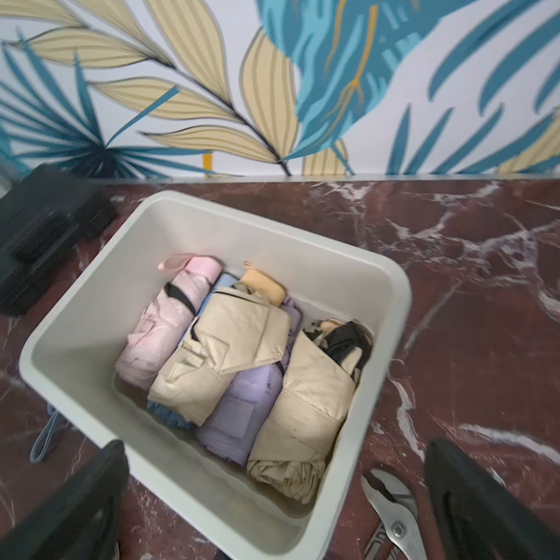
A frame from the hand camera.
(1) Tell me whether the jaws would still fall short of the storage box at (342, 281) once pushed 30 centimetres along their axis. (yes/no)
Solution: No
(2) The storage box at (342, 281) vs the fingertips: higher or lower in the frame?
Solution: Higher
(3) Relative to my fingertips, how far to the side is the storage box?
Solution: Right by 6.0 centimetres
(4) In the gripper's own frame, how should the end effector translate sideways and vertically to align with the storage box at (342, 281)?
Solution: Right by 6.0 centimetres, down by 4.9 centimetres
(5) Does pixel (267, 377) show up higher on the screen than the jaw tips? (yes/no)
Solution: Yes
